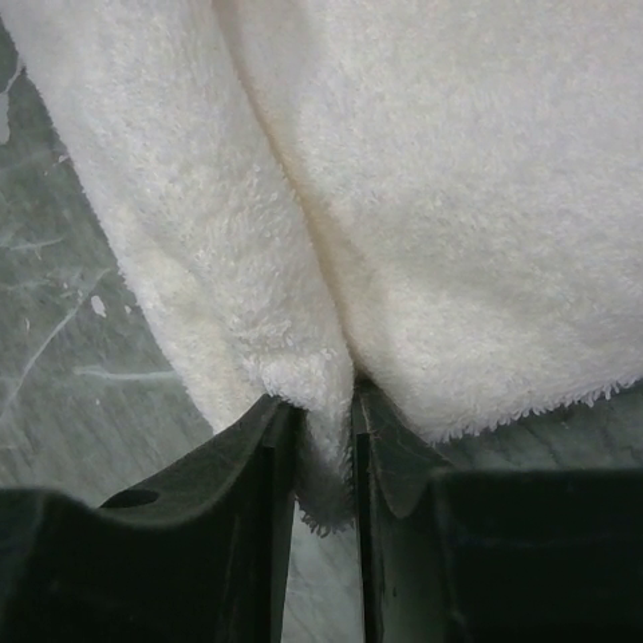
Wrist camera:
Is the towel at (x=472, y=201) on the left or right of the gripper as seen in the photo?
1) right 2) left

1)

